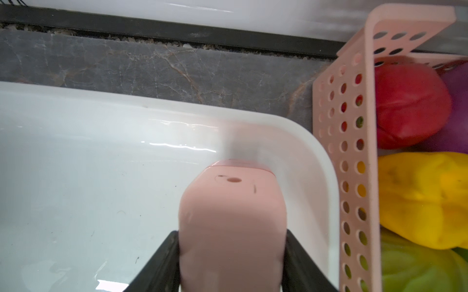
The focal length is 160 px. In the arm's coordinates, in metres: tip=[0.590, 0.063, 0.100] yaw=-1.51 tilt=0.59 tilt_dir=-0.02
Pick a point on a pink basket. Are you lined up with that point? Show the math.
Pink basket: at (400, 25)
Where the gripper would land: (230, 238)
Error right in the picture ≈ 0.119 m
Error up in the picture ≈ 0.131 m
Picture right, in the arm's axes = (cos(yaw), sin(yaw)) = (cos(-1.51), sin(-1.51)) = (0.061, -0.998)
Picture up, in the arm's axes = (-sin(yaw), cos(yaw)) = (0.998, 0.061)
Move = error right * picture right + error up * picture up = 0.119 * (0.061, -0.998) + 0.131 * (0.998, 0.061) = (0.138, -0.111) m
Goal = tip + move = (0.590, 0.063) + (0.138, -0.111) = (0.728, -0.048) m
Distance to move = sqrt(0.138^2 + (-0.111)^2) = 0.177 m
Lined up (within 0.02 m)? 0.177 >= 0.02, so no
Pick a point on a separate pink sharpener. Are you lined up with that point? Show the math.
Separate pink sharpener: at (233, 206)
Where the gripper would land: (230, 238)
Error right in the picture ≈ 0.000 m
Error up in the picture ≈ 0.023 m
Picture right, in the arm's axes = (cos(yaw), sin(yaw)) = (cos(-1.51), sin(-1.51)) = (0.061, -0.998)
Picture up, in the arm's axes = (-sin(yaw), cos(yaw)) = (0.998, 0.061)
Move = error right * picture right + error up * picture up = 0.000 * (0.061, -0.998) + 0.023 * (0.998, 0.061) = (0.023, 0.001) m
Goal = tip + move = (0.590, 0.063) + (0.023, 0.001) = (0.613, 0.064) m
Distance to move = sqrt(0.023^2 + 0.001^2) = 0.023 m
Lined up (within 0.02 m)? 0.023 >= 0.02, so no
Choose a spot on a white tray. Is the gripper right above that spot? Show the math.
White tray: at (103, 157)
Where the gripper would land: (230, 238)
Error right in the picture ≈ -0.128 m
Error up in the picture ≈ 0.047 m
Picture right, in the arm's axes = (cos(yaw), sin(yaw)) = (cos(-1.51), sin(-1.51)) = (0.061, -0.998)
Picture up, in the arm's axes = (-sin(yaw), cos(yaw)) = (0.998, 0.061)
Move = error right * picture right + error up * picture up = -0.128 * (0.061, -0.998) + 0.047 * (0.998, 0.061) = (0.039, 0.131) m
Goal = tip + move = (0.590, 0.063) + (0.039, 0.131) = (0.629, 0.194) m
Distance to move = sqrt(0.039^2 + 0.131^2) = 0.137 m
Lined up (within 0.02 m)? 0.137 >= 0.02, so no
